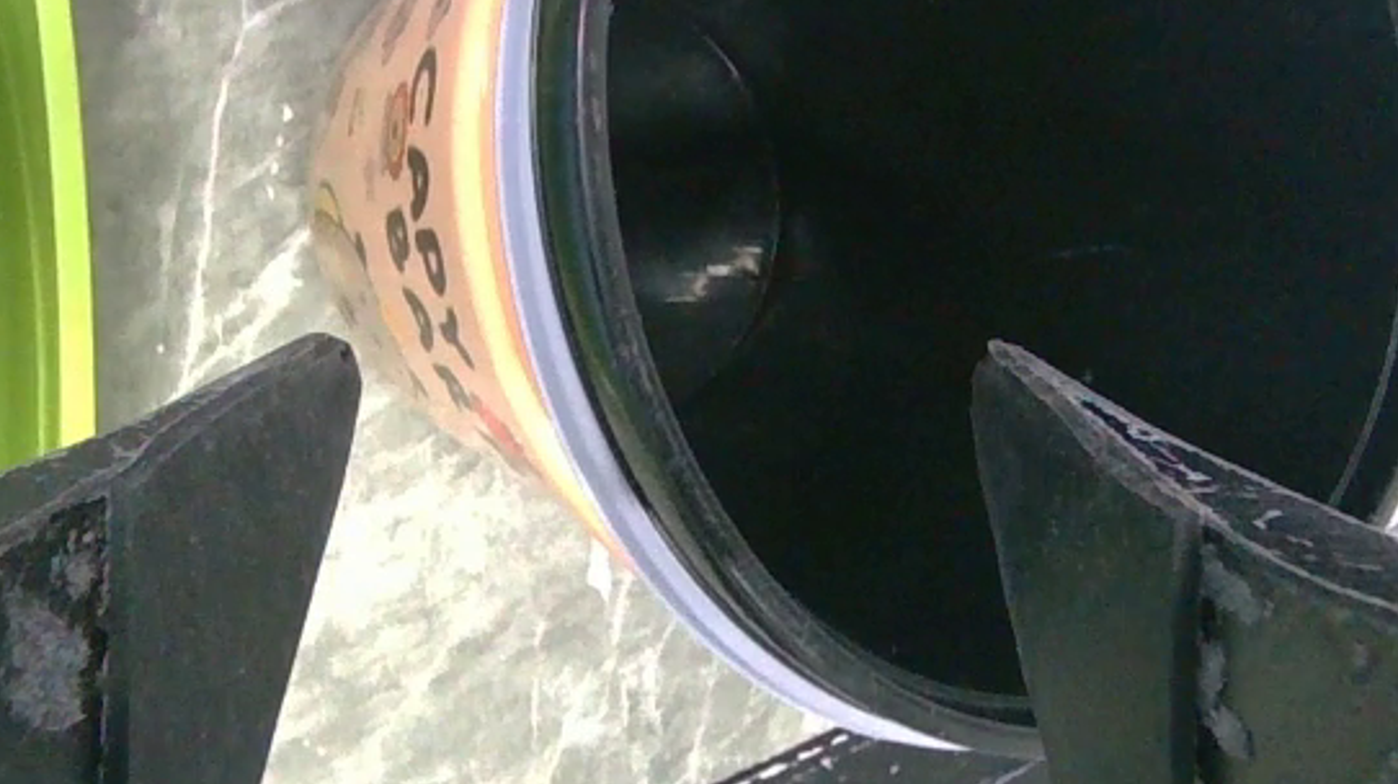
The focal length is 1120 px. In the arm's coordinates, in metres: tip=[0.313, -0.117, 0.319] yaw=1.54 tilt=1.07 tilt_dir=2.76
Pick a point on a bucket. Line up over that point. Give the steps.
Bucket: at (914, 52)
Spot straight below the gripper: (593, 354)
Offset right in the picture ≈ 0.190 m
Offset up in the picture ≈ 0.099 m
Picture right, in the arm's axes = (cos(yaw), sin(yaw)) = (cos(1.54), sin(1.54)) = (0.031, 1.000)
Picture up, in the arm's axes = (-sin(yaw), cos(yaw)) = (-1.000, 0.031)
Move = offset right · picture right + offset up · picture up = 0.190 · (0.031, 1.000) + 0.099 · (-1.000, 0.031) = (-0.093, 0.193) m
Goal = tip + move = (0.313, -0.117) + (-0.093, 0.193) = (0.220, 0.076) m
Distance to move = √((-0.093)² + 0.193²) = 0.214 m
Lined up before moving (within 0.02 m)? 0.214 ≥ 0.02, so no
